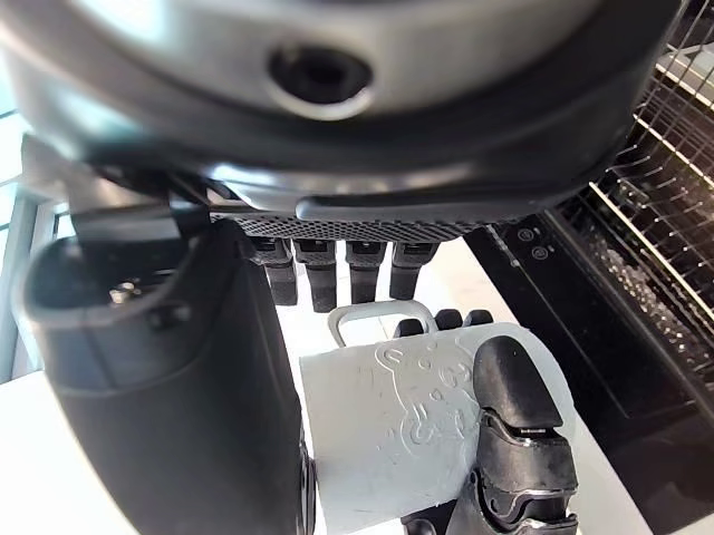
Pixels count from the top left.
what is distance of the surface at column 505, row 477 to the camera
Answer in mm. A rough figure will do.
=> Around 122 millimeters.
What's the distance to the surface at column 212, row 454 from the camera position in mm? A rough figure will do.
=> Around 63 millimeters.
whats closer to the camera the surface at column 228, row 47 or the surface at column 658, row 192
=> The surface at column 228, row 47.
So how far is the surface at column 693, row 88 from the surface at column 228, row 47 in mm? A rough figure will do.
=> Around 558 millimeters.
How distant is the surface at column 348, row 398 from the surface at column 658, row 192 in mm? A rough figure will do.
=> Around 425 millimeters.
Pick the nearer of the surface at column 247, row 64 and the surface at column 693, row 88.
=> The surface at column 247, row 64.
